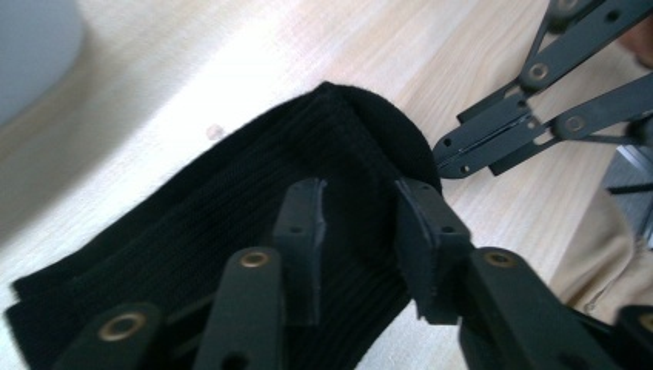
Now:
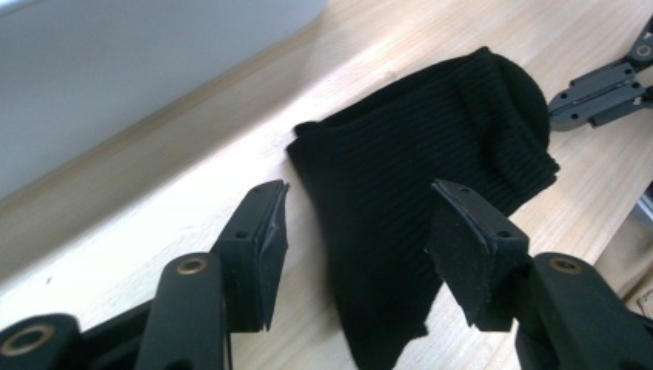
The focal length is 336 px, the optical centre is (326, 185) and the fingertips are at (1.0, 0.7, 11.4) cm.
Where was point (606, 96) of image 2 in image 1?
[498, 139]
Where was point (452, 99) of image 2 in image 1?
[291, 164]
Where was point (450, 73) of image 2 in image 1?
[283, 126]
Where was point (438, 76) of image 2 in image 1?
[268, 133]
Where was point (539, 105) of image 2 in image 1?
[420, 147]
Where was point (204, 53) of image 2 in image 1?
out of view
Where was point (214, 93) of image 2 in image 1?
out of view
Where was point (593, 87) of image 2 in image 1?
[483, 127]
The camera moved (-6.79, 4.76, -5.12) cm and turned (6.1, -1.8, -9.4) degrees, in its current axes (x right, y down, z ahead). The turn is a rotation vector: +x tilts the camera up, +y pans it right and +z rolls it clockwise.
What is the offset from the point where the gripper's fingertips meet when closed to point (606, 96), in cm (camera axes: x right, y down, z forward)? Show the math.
Match in image 1: (498, 139)
Lens distortion: small
Without the rotation = (498, 139) rotated by (-6.1, 1.8, 9.4) degrees = (513, 204)
Parallax in y = 204 - 96 = 108 px
Pixels from centre = 204 - 185 = 19 px
Depth = (focal length × move down - pixels from centre × move ahead) / parallax = (336 × 4.76 - 19 × (-5.12)) / 108 = (1599.36 - (-97.28)) / 108 = 1696.64 / 108 = 15.7 cm
Right of the camera = (x - centre x) × depth / focal length = (606 - 326) × 15.7 / 336 = 13.1 cm
Down from the camera = (y - centre y) × depth / focal length = (96 - 185) × 15.7 / 336 = -4.2 cm
Offset = (right, down, depth) - fingertips = (13.1, -4.2, 15.7) - (1.0, 0.7, 11.4) = (12.1, -4.9, 4.3) cm
Would closing now pinch that exact spot? no
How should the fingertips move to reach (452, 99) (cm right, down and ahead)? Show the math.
Match in image 1: (291, 164)
Lens distortion: small
Without the rotation = (291, 164) rotated by (-6.1, 1.8, 9.4) degrees = (303, 195)
Parallax in x = 303 - 452 = -149 px
Pixels from centre = 303 - 326 = -23 px
Depth = (focal length × move right - pixels from centre × move ahead) / parallax = (336 × (-6.79) - (-23) × (-5.12)) / (-149) = (-2281.44 - 117.76) / (-149) = -2399.2 / (-149) = 16.1 cm
Right of the camera = (x - centre x) × depth / focal length = (452 - 326) × 16.1 / 336 = 6.0 cm
Down from the camera = (y - centre y) × depth / focal length = (99 - 185) × 16.1 / 336 = -4.1 cm
Offset = (right, down, depth) - fingertips = (6.0, -4.1, 16.1) - (1.0, 0.7, 11.4) = (5.0, -4.8, 4.7) cm
Would closing now pinch that exact spot? no
